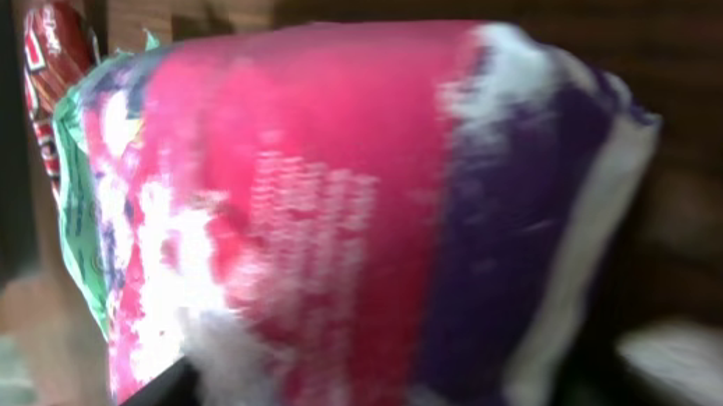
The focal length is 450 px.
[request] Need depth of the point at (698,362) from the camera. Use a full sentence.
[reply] The estimated depth of the point at (698,362) from the camera is 0.077 meters.
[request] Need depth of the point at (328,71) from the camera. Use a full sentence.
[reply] The estimated depth of the point at (328,71) from the camera is 0.068 meters.
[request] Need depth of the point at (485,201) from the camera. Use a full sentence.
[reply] The estimated depth of the point at (485,201) from the camera is 0.061 meters.
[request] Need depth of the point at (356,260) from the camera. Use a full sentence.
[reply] The estimated depth of the point at (356,260) from the camera is 0.064 meters.
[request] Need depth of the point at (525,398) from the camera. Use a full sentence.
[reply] The estimated depth of the point at (525,398) from the camera is 0.076 meters.
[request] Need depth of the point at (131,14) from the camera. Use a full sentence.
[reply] The estimated depth of the point at (131,14) from the camera is 0.220 meters.
